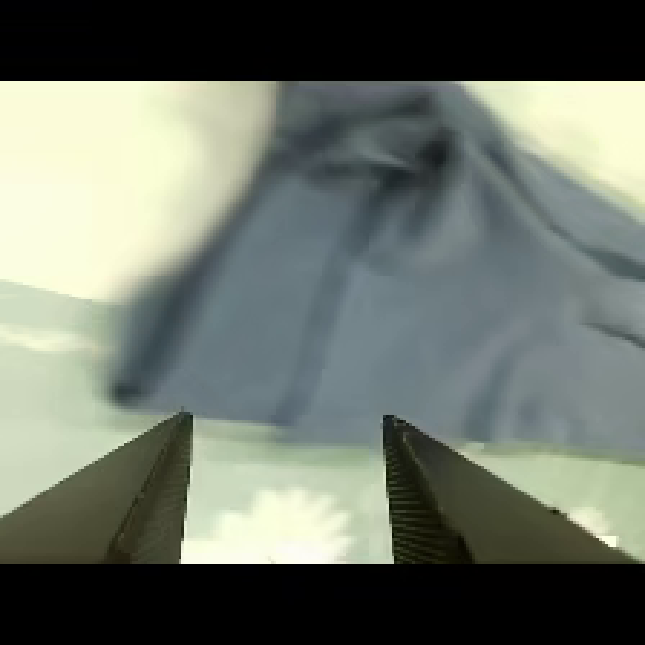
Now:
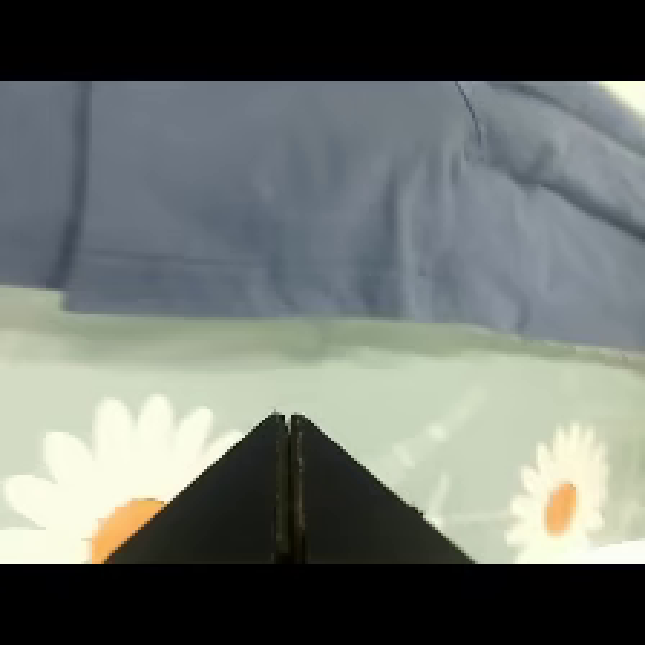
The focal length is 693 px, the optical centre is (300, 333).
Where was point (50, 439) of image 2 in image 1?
[227, 516]
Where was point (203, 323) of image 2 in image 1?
[341, 433]
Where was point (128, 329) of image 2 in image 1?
[291, 439]
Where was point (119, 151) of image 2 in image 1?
[312, 313]
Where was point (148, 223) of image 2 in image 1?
[320, 363]
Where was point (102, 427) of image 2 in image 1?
[260, 507]
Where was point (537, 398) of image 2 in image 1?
[568, 481]
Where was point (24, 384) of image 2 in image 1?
[218, 479]
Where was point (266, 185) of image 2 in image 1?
[406, 331]
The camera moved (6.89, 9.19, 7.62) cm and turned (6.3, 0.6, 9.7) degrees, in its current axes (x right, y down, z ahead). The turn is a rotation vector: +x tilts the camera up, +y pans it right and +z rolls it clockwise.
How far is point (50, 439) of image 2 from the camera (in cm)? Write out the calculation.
In image 1: (227, 516)
Lens distortion: small
With the camera's turn undone = (227, 516) rotated by (-6.3, -0.6, -9.7) degrees = (257, 611)
Shift in x = 257 - 50 = 207 px
Pixels from centre = 257 - 300 = -43 px
Depth = (focal length * move right - pixels from centre * move ahead) / shift = (693 * 6.89 - (-43) * 7.62) / 207 = (4774.77 - (-327.66)) / 207 = 5102.43 / 207 = 24.6 cm
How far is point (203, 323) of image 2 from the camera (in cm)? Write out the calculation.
In image 1: (341, 433)
Lens distortion: small
With the camera's turn undone = (341, 433) rotated by (-6.3, -0.6, -9.7) degrees = (358, 504)
Shift in y = 504 - 323 = 181 px
Pixels from centre = 504 - 333 = 171 px
Depth = (focal length * move down - pixels from centre * move ahead) / shift = (693 * 9.19 - 171 * 7.62) / 181 = (6368.67 - 1303.02) / 181 = 5065.65 / 181 = 28.0 cm
